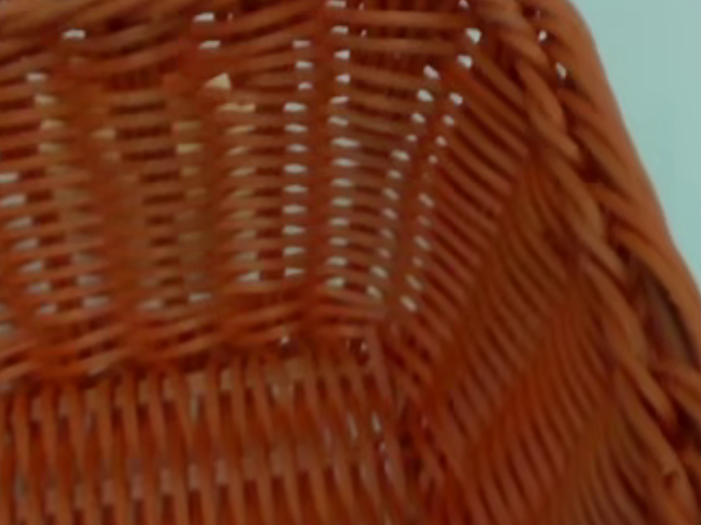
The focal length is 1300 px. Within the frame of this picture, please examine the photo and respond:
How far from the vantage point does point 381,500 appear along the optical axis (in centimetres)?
35.8

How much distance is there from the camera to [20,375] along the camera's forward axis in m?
0.368

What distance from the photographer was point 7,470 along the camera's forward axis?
1.172 feet

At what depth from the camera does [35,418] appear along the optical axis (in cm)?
36.7

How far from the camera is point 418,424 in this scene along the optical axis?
0.363 metres

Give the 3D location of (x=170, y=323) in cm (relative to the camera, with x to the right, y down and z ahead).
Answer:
(-5.0, 1.7, 36.9)

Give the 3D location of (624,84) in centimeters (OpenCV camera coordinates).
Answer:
(9.8, -6.3, 45.9)

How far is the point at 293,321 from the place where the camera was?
0.378 metres

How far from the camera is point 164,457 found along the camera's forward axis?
361 mm

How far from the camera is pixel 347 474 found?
0.363m

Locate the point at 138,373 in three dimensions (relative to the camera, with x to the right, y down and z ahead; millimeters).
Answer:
(-60, 32, 376)

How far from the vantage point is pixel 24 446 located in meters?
0.361
